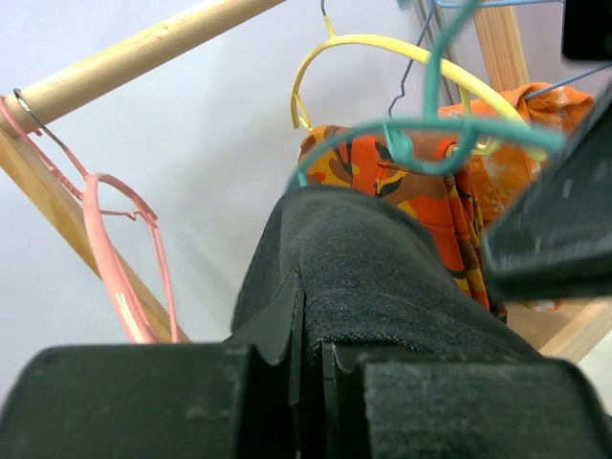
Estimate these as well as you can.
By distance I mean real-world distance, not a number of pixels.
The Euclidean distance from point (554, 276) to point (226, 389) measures 0.079 metres.
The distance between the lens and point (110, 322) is 0.603 metres.
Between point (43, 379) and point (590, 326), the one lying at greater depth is point (590, 326).
